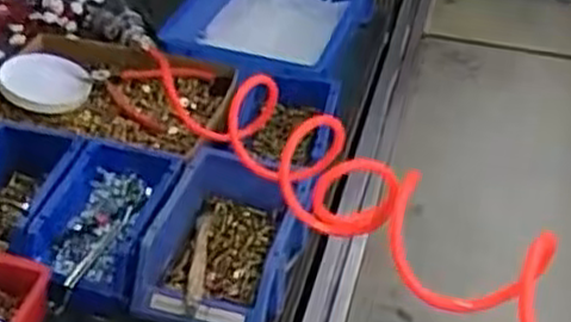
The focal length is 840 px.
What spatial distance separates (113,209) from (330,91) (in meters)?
0.277

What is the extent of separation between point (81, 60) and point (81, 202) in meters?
0.211

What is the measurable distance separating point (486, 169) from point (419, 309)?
29.9 cm

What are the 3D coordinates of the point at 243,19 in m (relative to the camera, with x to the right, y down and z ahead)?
(-0.062, -0.209, 1.235)

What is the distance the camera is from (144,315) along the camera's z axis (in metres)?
0.737

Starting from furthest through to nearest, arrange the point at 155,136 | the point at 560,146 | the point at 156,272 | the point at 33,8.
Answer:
1. the point at 33,8
2. the point at 560,146
3. the point at 155,136
4. the point at 156,272

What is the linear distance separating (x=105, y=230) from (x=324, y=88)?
0.299 m

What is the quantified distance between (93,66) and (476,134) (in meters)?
0.492

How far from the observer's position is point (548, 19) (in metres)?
1.217

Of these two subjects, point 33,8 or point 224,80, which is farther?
point 33,8

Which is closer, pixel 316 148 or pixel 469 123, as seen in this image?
pixel 316 148

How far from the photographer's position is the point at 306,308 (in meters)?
0.797

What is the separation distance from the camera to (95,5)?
118.2cm

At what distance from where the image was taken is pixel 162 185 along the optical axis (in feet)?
2.729

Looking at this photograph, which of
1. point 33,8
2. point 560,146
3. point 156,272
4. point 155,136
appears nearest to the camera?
point 156,272

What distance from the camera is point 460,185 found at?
41.88 inches

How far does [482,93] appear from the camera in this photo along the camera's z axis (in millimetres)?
1120

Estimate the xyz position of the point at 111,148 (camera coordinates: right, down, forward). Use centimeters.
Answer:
(-17.7, -1.3, 85.4)

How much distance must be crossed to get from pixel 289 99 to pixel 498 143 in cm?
29.8

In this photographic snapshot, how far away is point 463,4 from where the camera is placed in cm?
125.8

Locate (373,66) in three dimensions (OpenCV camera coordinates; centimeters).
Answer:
(12.3, -13.2, 115.9)

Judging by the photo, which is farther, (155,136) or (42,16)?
(42,16)

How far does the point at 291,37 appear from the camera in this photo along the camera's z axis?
120.5 cm
